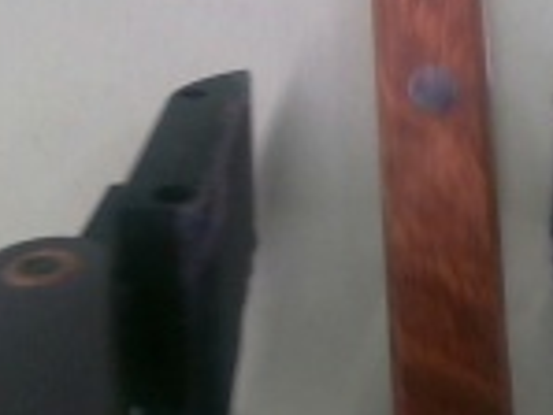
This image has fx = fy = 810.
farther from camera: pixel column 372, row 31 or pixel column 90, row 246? Pixel column 372, row 31 is the farther one.
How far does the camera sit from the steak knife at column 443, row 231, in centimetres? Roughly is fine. Its depth is about 11 centimetres.
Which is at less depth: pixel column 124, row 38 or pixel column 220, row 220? Pixel column 220, row 220 is the nearer one.
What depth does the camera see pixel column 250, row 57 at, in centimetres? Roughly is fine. Around 11 centimetres.
